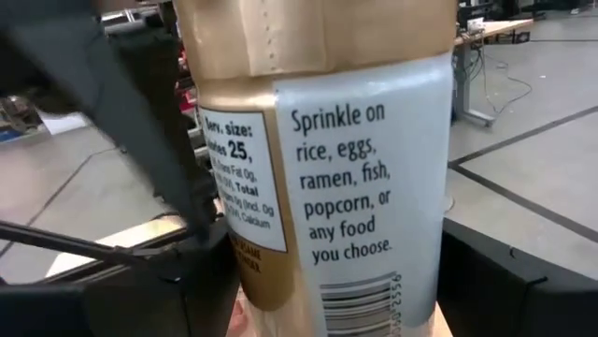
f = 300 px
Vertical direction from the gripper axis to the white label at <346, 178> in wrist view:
Up.
